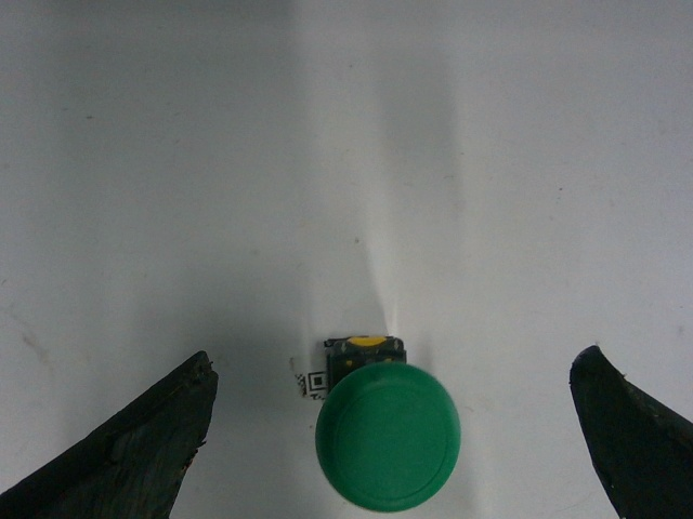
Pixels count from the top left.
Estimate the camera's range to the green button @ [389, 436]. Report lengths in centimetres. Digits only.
11
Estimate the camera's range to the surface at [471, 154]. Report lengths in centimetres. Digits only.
19
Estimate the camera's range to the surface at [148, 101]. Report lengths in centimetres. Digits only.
18
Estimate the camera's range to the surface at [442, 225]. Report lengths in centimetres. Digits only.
19
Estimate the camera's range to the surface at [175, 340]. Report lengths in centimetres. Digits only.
18
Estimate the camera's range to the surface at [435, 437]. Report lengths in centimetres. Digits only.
11
